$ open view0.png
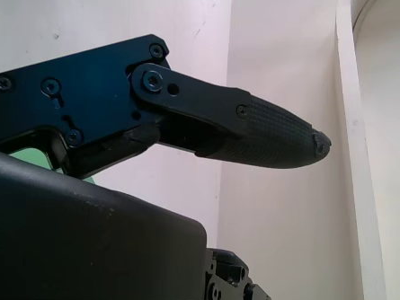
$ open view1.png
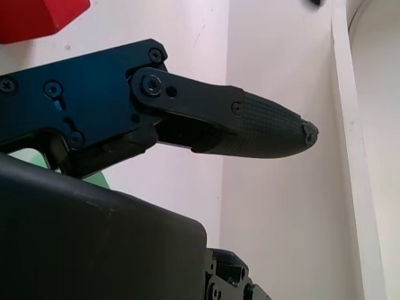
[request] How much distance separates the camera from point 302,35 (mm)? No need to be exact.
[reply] 865mm
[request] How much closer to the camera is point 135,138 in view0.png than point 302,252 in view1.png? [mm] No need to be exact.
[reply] 612mm
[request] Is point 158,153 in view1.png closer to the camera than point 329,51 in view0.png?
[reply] yes
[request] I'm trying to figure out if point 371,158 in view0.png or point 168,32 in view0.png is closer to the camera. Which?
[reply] point 168,32 in view0.png
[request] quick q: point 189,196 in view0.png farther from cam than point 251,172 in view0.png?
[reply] no
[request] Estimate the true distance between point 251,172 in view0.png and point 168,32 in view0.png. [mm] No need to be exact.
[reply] 359mm
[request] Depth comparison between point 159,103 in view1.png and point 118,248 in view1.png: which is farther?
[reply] point 159,103 in view1.png
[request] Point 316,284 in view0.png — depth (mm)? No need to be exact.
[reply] 664mm
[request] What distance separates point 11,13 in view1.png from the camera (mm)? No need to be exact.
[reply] 197mm
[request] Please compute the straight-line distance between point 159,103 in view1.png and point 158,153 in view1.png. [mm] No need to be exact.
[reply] 359mm
